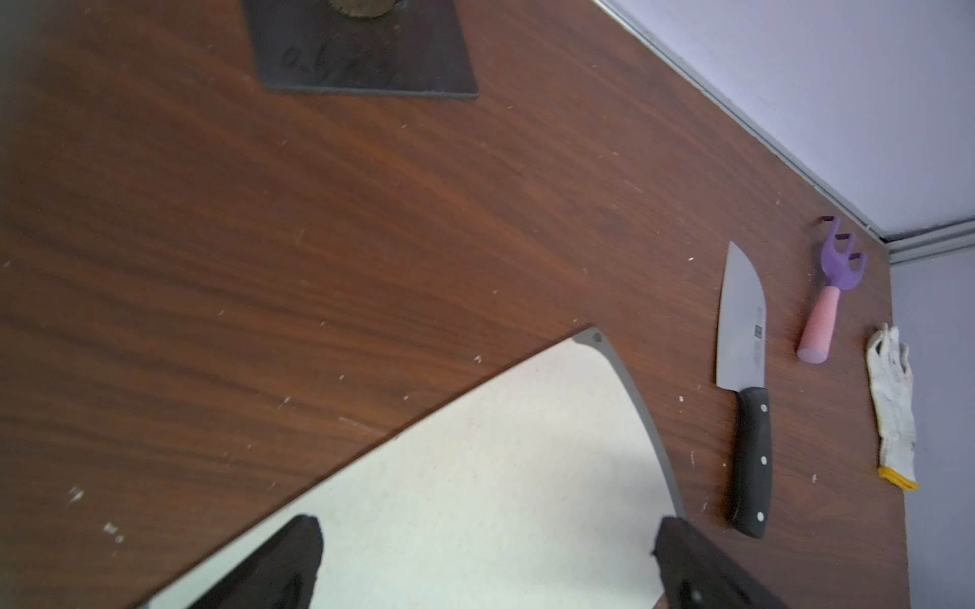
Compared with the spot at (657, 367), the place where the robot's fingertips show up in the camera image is lower.
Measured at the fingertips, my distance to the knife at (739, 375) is 34.6 cm.
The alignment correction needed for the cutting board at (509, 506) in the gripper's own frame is 1.5 cm to the right and 11.6 cm down.
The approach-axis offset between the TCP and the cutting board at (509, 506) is 9.0 cm.
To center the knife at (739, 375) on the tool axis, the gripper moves 24.9 cm to the right and 10.6 cm down.
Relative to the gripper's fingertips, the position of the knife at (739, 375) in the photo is higher.
